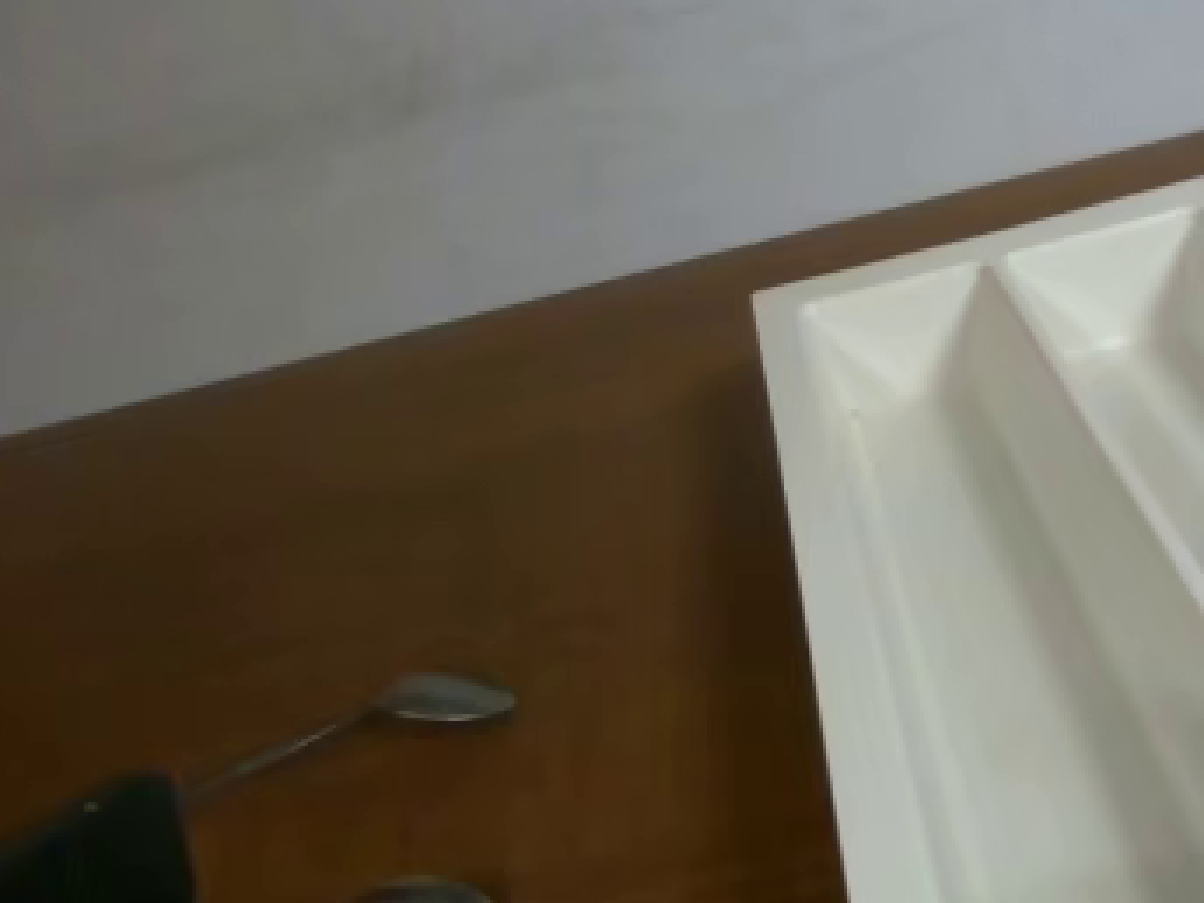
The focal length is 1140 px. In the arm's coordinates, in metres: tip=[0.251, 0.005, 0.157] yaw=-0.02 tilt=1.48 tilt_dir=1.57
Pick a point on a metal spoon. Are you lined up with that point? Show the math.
Metal spoon: at (428, 698)
Going straight down, the gripper lands: below the image
Offset right in the image ≈ -0.137 m
Offset up in the image ≈ 0.198 m
Image right, in the arm's axes = (cos(yaw), sin(yaw)) = (cos(-0.02), sin(-0.02)) = (1.000, -0.020)
Image up, in the arm's axes = (-sin(yaw), cos(yaw)) = (0.020, 1.000)
Move = offset right × image right + offset up × image up = -0.137 × (1.000, -0.020) + 0.198 × (0.020, 1.000) = (-0.133, 0.201) m
Target = tip + move = (0.251, 0.005) + (-0.133, 0.201) = (0.118, 0.206) m
Distance to move = √((-0.133)² + 0.201²) = 0.241 m
Lined up (within 0.02 m)? 0.241 ≥ 0.02, so no
